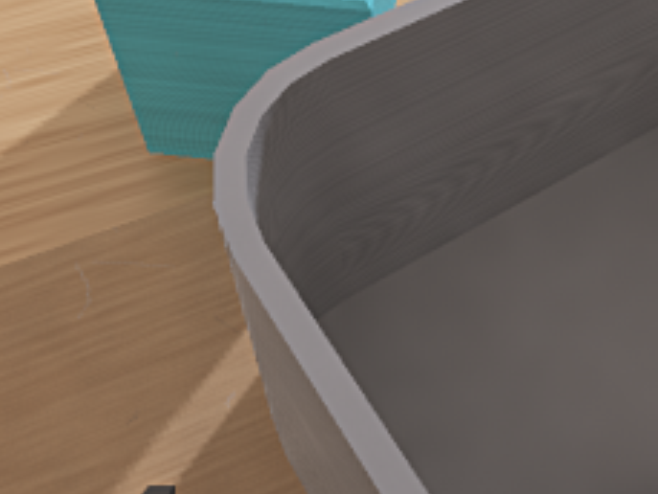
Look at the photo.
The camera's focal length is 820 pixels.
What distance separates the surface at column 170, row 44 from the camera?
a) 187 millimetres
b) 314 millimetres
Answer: a
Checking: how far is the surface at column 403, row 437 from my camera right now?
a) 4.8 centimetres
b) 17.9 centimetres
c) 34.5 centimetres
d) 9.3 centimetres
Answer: b
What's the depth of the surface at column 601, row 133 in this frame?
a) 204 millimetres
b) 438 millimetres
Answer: a
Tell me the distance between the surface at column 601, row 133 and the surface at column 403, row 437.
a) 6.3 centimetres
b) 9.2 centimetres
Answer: b
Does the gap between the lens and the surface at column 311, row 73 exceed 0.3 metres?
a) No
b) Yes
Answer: a
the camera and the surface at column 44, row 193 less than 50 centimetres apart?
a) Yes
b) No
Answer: a
